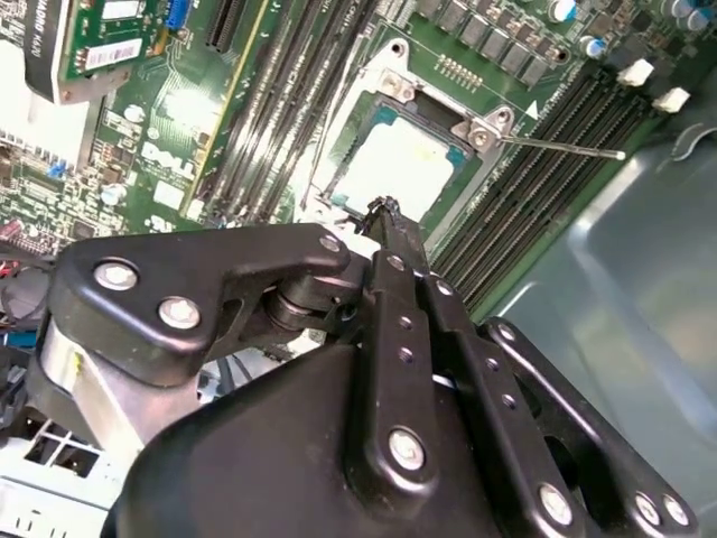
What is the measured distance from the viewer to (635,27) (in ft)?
0.586

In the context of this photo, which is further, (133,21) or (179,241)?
(133,21)

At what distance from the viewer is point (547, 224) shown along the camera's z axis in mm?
222

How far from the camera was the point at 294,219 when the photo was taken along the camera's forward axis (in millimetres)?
230

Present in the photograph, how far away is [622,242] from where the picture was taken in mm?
195

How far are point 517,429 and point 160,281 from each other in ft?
0.224

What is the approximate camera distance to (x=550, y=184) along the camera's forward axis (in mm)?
212

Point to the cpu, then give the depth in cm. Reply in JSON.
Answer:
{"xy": [394, 167], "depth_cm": 20.6}

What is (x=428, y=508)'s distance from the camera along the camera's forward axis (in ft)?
0.210

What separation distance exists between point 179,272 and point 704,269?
0.170m

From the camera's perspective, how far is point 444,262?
23.9cm

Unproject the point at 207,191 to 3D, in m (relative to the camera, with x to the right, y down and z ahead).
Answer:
(-0.073, -0.036, 0.216)

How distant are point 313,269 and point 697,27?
0.188 m

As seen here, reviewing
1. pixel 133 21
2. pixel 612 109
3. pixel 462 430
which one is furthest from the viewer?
pixel 612 109

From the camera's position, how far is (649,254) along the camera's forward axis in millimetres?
178

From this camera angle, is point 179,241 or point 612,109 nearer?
point 179,241

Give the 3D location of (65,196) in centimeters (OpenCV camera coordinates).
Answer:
(-15.3, -3.6, 23.1)

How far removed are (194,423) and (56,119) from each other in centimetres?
20.2
